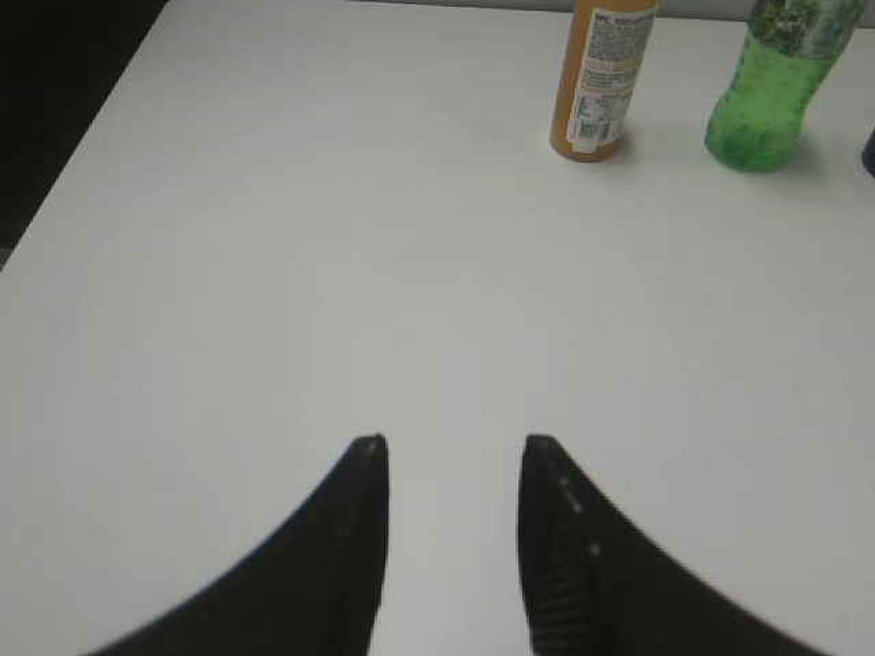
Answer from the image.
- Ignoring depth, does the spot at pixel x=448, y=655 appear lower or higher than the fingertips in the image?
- lower
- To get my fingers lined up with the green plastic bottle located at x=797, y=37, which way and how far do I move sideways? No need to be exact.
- 21 centimeters right
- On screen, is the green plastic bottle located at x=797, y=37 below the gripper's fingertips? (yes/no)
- no
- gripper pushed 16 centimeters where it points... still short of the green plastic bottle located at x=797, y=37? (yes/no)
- yes
